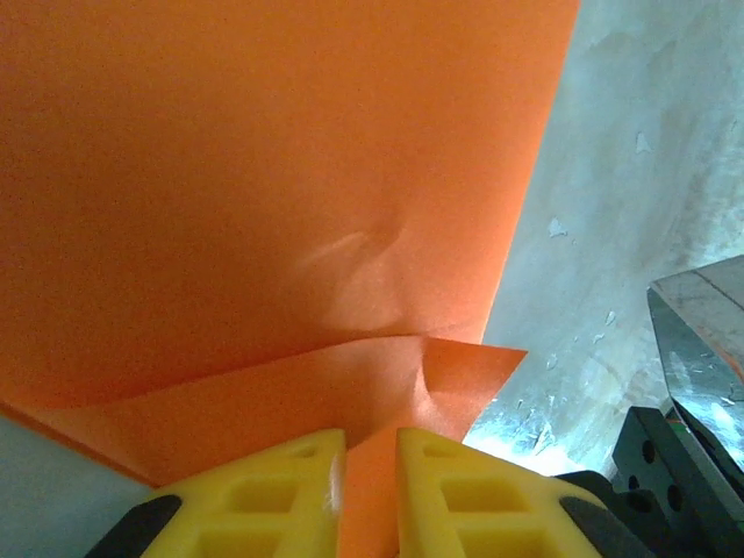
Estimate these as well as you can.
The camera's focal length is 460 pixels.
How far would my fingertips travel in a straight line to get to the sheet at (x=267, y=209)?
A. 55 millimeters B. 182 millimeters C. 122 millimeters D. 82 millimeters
A.
